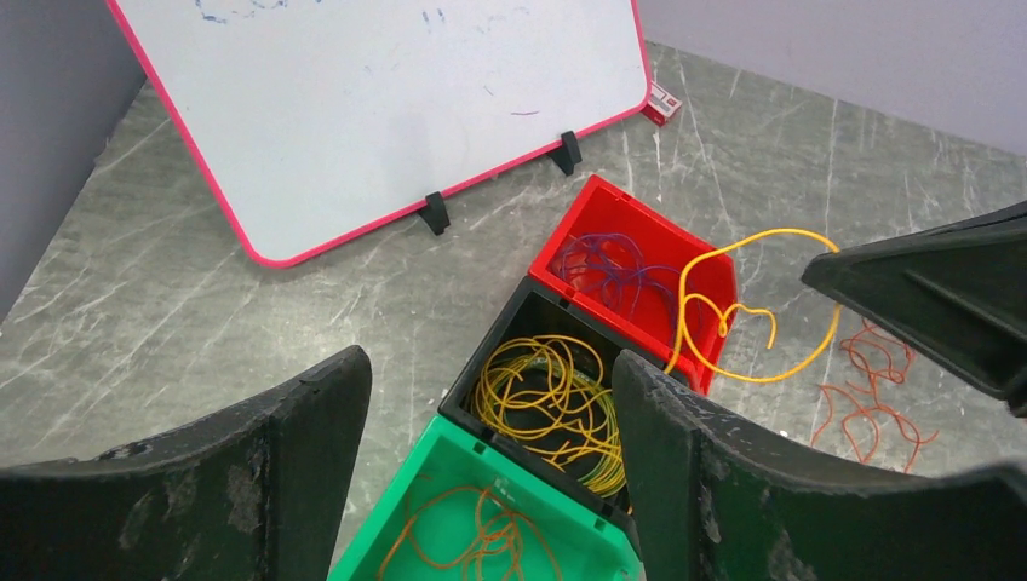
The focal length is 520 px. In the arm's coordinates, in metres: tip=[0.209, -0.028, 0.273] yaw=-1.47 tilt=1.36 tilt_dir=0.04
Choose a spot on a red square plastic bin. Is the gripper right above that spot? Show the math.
Red square plastic bin: at (636, 308)
Where the gripper would land: (421, 458)
Error right in the image ≈ 0.193 m
Error up in the image ≈ 0.154 m
Image right, in the arm's axes = (cos(yaw), sin(yaw)) = (cos(-1.47), sin(-1.47)) = (0.101, -0.995)
Image up, in the arm's axes = (-sin(yaw), cos(yaw)) = (0.995, 0.101)
Move = error right × image right + error up × image up = 0.193 × (0.101, -0.995) + 0.154 × (0.995, 0.101) = (0.173, -0.176) m
Target = tip + move = (0.209, -0.028) + (0.173, -0.176) = (0.382, -0.204) m
Distance to move = √(0.173² + (-0.176)²) = 0.247 m
Lined up (within 0.02 m)? 0.247 ≥ 0.02, so no
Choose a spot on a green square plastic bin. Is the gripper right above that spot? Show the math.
Green square plastic bin: at (451, 462)
Where the gripper would land: (421, 458)
Error right in the image ≈ 0.025 m
Error up in the image ≈ 0.005 m
Image right, in the arm's axes = (cos(yaw), sin(yaw)) = (cos(-1.47), sin(-1.47)) = (0.101, -0.995)
Image up, in the arm's axes = (-sin(yaw), cos(yaw)) = (0.995, 0.101)
Move = error right × image right + error up × image up = 0.025 × (0.101, -0.995) + 0.005 × (0.995, 0.101) = (0.008, -0.024) m
Target = tip + move = (0.209, -0.028) + (0.008, -0.024) = (0.217, -0.052) m
Distance to move = √(0.008² + (-0.024)²) = 0.025 m
Lined up (within 0.02 m)? 0.025 ≥ 0.02, so no
